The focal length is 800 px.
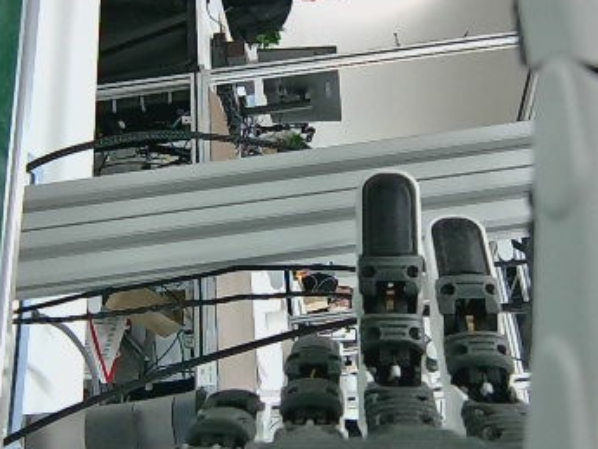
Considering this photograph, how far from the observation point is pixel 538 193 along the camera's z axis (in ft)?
0.253

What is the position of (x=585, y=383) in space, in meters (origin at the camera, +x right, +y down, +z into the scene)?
(0.025, 0.014, 0.070)

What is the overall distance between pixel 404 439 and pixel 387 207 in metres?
0.133

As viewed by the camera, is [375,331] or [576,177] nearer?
[576,177]

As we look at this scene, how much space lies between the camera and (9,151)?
317mm

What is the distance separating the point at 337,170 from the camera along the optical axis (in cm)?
44.3

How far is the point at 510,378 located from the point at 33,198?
1.115ft

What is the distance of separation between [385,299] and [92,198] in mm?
289

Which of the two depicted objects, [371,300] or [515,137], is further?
[515,137]

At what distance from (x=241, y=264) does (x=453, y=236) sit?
0.224 m

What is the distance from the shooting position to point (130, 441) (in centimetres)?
89.9

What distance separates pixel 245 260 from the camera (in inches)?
17.64

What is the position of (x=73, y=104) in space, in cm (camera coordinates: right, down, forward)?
(-32.3, -17.1, 115.7)

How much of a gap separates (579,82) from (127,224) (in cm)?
39.8

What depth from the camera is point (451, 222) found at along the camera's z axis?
246 millimetres

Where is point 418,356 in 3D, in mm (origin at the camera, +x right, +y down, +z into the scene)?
(30, 33, 201)

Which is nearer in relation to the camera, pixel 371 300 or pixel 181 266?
pixel 371 300

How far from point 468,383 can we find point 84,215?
307 millimetres

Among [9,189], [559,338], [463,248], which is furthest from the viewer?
[9,189]

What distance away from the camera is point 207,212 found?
450 millimetres

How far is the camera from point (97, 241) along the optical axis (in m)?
0.453

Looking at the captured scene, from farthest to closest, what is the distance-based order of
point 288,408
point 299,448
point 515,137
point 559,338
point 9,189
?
point 515,137 → point 9,189 → point 288,408 → point 299,448 → point 559,338

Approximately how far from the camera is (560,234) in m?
0.074
